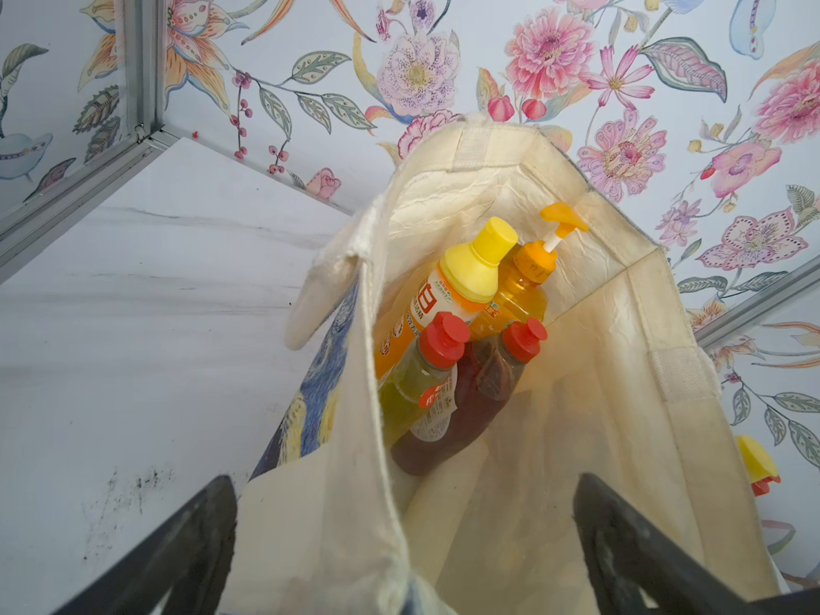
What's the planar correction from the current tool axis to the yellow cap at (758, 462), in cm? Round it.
24cm right; 11cm down
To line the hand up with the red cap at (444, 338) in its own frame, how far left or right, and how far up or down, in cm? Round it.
2cm right; 3cm down
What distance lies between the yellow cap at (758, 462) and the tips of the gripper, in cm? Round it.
29cm
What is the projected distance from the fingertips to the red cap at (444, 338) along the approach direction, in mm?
120mm
